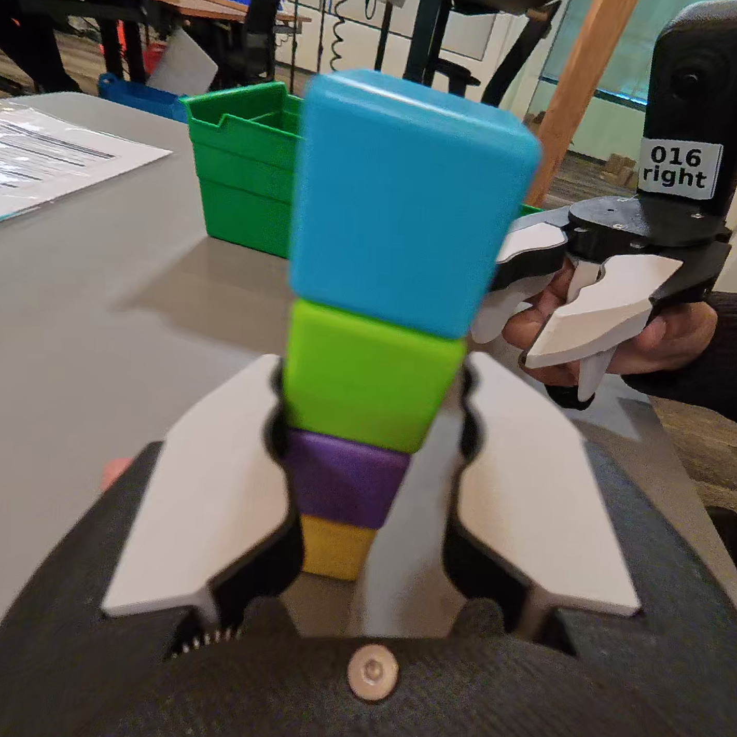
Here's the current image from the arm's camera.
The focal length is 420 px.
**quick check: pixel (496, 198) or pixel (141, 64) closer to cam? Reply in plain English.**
Of the two, pixel (496, 198) and pixel (141, 64), the one nearest the camera is pixel (496, 198).

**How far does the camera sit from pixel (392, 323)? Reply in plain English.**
The estimated depth of pixel (392, 323) from the camera is 9.3 centimeters.

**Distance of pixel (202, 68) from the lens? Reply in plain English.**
In camera coordinates, pixel (202, 68) has a depth of 272.2 centimeters.

